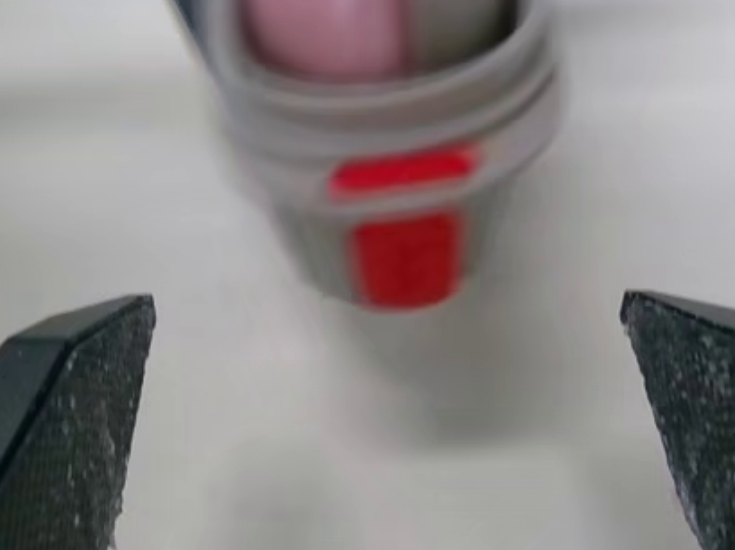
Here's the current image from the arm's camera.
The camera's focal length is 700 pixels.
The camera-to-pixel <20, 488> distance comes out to 0.060 metres.
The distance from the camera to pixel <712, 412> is 0.083 metres.
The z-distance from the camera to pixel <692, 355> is 0.087 metres.
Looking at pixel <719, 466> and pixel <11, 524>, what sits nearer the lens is pixel <11, 524>.
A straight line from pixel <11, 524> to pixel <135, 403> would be 0.033 metres long.
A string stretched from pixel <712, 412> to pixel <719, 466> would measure 0.006 metres.
